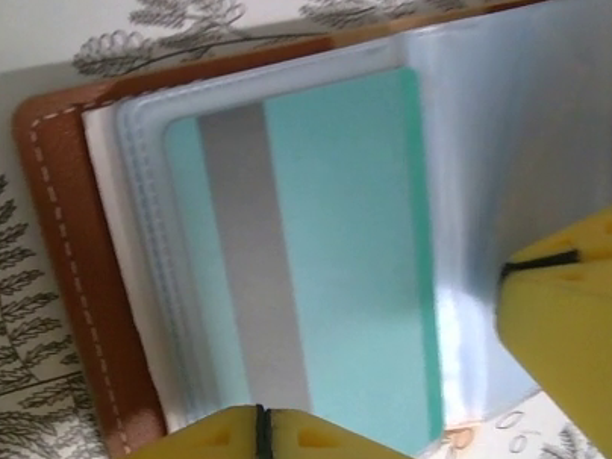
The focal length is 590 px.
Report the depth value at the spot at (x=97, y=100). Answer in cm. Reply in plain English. Approximately 8.6 cm.
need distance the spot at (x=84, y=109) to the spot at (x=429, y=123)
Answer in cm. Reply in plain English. My estimate is 6.8 cm.
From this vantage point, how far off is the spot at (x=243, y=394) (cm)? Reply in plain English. It's 10.7 cm away.
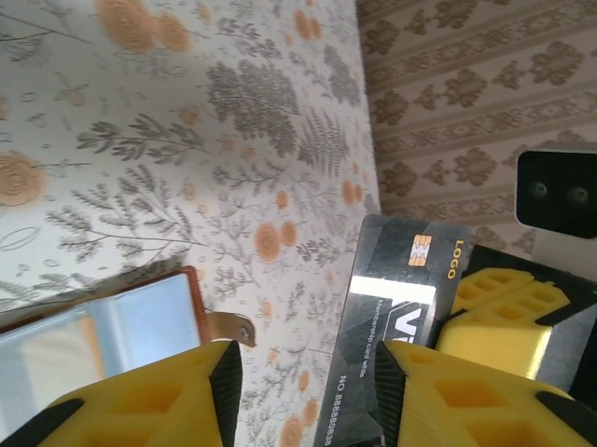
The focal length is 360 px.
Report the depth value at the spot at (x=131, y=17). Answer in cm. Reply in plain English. Approximately 26.1 cm.
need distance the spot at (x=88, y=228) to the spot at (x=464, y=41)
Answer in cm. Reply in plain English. My estimate is 67.4 cm.
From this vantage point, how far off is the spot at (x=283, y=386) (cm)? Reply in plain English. It's 36.9 cm away.
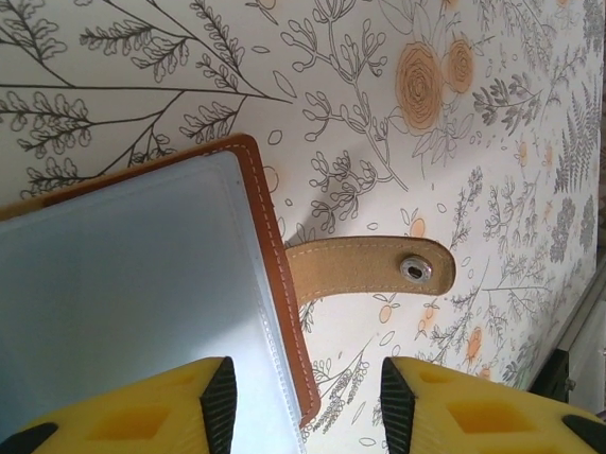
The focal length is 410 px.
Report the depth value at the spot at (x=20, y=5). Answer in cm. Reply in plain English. Approximately 8.2 cm.
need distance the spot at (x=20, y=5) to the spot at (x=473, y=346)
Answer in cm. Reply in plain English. My estimate is 26.7 cm.
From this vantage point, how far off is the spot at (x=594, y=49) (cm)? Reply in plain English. It's 38.2 cm away.
